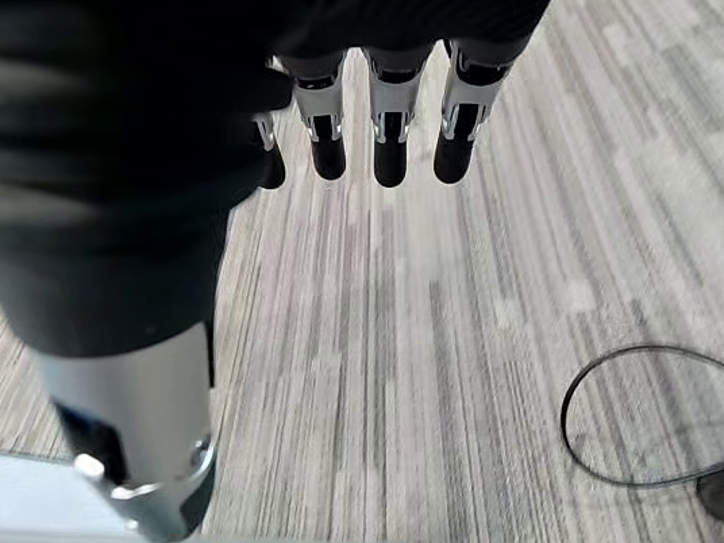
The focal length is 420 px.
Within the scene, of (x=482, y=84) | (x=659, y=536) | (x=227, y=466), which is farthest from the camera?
(x=227, y=466)

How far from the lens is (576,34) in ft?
2.736

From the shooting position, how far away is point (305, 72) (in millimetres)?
125

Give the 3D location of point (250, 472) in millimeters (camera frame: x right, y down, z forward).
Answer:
(-196, 353, 752)

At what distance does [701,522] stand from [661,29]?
0.764m

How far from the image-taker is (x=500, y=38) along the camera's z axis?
9.6 centimetres

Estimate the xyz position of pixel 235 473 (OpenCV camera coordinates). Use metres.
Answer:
(-0.227, 0.363, 0.768)

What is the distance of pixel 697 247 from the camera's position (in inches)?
21.63

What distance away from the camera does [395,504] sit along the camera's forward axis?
591 mm

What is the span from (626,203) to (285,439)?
0.665 meters

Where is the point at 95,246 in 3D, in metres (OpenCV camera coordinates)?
(-0.030, -0.003, 0.047)

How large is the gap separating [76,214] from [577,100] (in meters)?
0.881

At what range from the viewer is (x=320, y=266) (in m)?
0.914

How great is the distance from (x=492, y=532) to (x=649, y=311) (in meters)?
0.338

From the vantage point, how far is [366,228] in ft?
2.929

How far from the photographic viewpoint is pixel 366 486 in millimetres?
625

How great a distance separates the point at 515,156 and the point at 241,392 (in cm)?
69.9

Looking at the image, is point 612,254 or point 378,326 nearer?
point 612,254

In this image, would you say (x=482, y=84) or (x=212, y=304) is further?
(x=482, y=84)

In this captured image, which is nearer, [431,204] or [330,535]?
[330,535]

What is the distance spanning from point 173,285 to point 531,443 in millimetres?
583

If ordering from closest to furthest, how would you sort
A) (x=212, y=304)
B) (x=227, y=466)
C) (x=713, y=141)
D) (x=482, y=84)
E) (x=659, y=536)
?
(x=212, y=304) → (x=482, y=84) → (x=659, y=536) → (x=713, y=141) → (x=227, y=466)

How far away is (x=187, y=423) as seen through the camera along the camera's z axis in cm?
6.5
